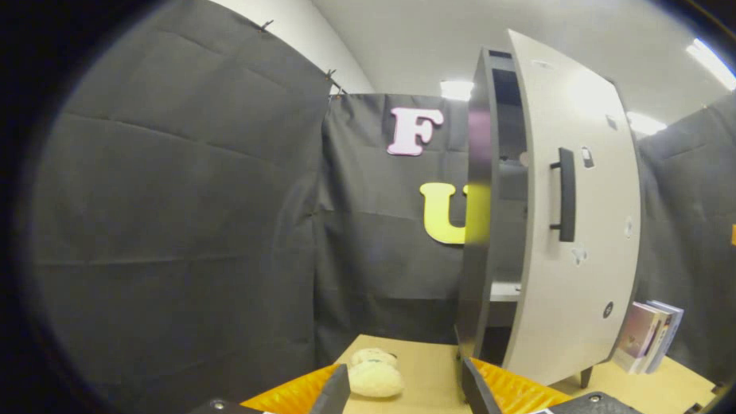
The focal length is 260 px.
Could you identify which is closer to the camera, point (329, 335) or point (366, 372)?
point (366, 372)

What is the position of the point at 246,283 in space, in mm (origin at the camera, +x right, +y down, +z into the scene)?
(-483, 322, 869)

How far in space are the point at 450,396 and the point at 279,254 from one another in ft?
3.020

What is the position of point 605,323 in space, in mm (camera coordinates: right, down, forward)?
(543, 295, 329)

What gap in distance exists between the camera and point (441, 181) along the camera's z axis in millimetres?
1404

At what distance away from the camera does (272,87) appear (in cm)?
114.2

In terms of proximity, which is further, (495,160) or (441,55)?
(441,55)

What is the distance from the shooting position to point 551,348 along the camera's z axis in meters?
0.312

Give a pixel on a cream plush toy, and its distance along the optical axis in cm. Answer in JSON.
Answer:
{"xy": [375, 376], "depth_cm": 51.3}

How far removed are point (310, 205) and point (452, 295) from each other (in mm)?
896

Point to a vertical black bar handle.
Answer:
(566, 195)

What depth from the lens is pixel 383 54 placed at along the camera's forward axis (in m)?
3.355

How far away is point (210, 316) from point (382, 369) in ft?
2.002

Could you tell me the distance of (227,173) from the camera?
0.871 m

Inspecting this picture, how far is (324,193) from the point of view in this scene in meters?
1.400

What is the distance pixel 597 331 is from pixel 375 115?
1725 mm

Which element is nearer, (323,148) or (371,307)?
(371,307)

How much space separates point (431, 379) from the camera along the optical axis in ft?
1.949

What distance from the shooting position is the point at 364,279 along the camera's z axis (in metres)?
1.199
